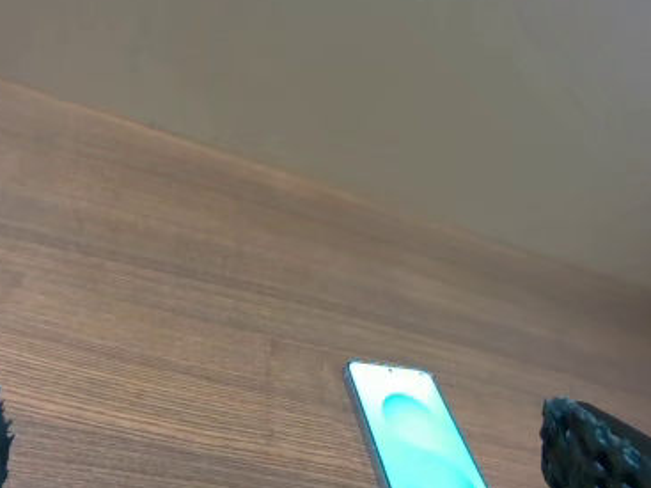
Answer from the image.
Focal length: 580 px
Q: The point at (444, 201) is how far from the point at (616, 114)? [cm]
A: Around 20.7 cm.
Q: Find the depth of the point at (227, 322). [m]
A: Around 0.393 m.
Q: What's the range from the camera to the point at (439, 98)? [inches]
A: Around 24.0 in.
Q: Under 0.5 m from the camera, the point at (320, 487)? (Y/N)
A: Y.
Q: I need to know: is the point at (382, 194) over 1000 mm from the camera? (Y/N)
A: N.
